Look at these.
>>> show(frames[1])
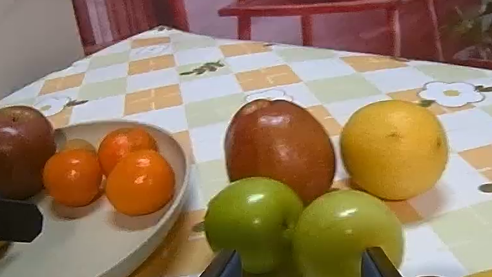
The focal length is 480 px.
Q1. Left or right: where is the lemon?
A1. right

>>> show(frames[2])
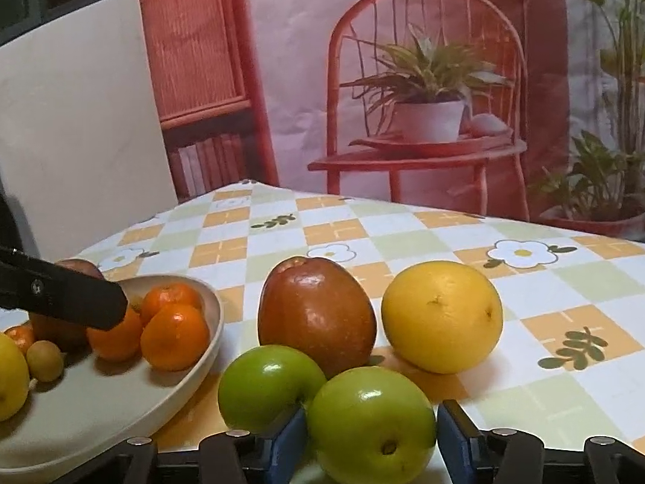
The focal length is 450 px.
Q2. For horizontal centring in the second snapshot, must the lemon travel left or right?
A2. left

